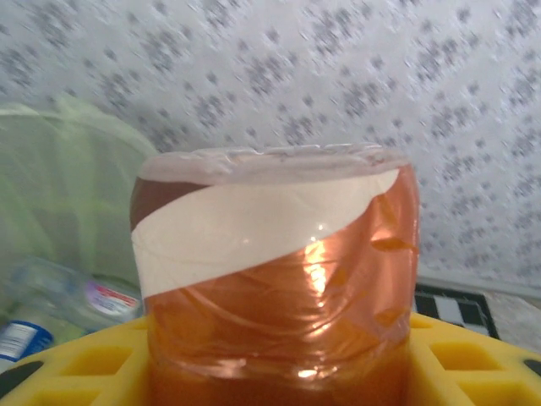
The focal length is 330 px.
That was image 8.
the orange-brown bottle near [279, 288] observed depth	5.7 cm
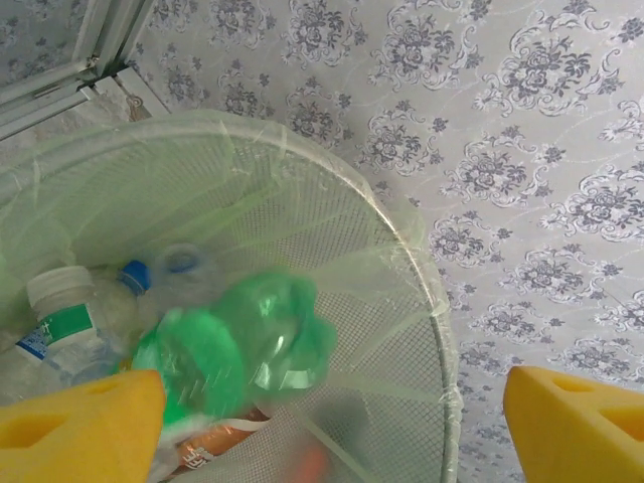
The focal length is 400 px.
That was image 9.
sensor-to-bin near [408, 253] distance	23.8 cm
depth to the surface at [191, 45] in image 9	39.8 cm
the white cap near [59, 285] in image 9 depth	24.7 cm
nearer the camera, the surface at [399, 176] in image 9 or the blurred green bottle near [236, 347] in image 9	the blurred green bottle near [236, 347] in image 9
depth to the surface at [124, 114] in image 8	43.3 cm
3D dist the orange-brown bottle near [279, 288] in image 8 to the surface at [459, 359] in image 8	4.5 cm
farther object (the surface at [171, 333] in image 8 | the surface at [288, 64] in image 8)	the surface at [288, 64] in image 8
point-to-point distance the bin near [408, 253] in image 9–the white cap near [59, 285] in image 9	21.9 cm
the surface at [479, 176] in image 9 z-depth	33.0 cm
